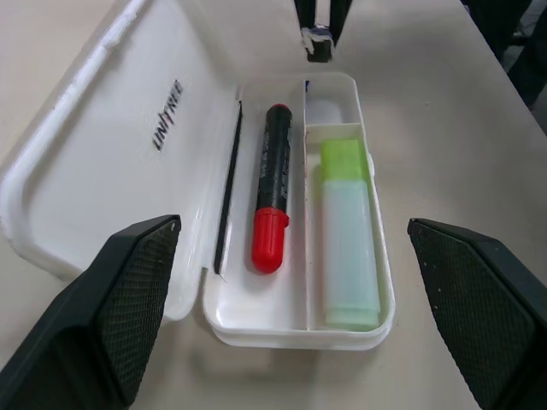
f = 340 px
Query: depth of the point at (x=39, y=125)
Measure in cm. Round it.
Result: I'd estimate 9 centimetres.
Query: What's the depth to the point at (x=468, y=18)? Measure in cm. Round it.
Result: Approximately 29 centimetres.
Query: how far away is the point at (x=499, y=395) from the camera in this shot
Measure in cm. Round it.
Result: Roughly 6 centimetres.
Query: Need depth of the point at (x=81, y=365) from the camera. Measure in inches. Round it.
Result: Somewhere near 2 inches.
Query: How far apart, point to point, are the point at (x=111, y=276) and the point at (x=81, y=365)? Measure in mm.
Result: It comes to 15 millimetres.
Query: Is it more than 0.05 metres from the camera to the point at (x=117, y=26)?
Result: yes
